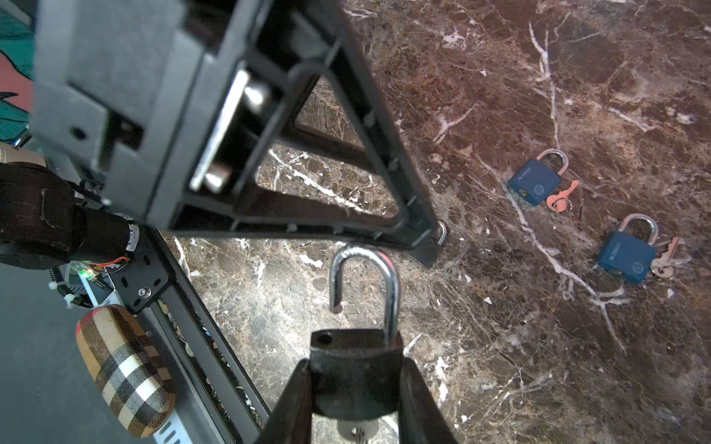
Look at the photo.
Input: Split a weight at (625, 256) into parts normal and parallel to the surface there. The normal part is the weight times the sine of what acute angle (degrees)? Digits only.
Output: 88
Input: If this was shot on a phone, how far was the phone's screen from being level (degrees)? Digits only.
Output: 16
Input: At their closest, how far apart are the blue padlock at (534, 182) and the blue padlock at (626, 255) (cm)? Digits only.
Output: 6.2
